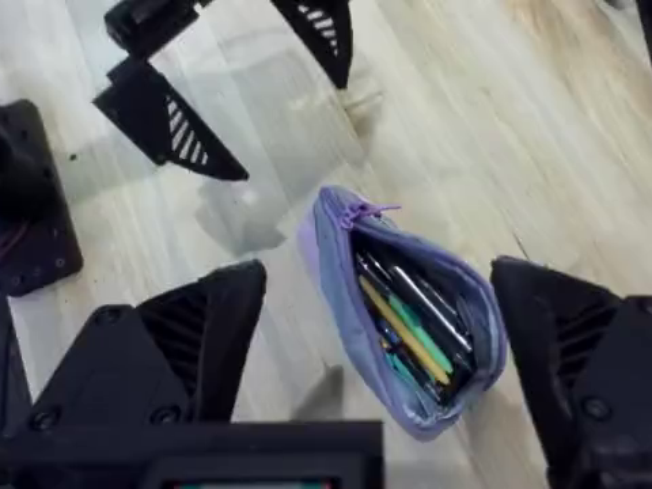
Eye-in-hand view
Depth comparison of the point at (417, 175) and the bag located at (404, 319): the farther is the point at (417, 175).
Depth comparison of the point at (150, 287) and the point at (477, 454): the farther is the point at (150, 287).
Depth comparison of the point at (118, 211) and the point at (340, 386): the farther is the point at (118, 211).
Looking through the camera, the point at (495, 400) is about 42 cm away.
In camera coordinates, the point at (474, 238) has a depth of 46 cm.
